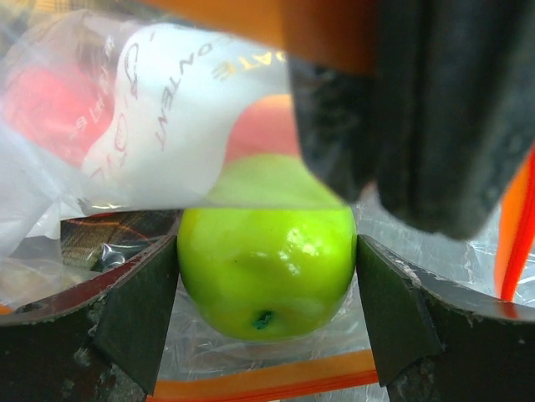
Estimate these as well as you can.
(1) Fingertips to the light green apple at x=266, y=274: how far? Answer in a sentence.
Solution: The gap from the gripper tips to the light green apple at x=266, y=274 is around 3.4 centimeters.
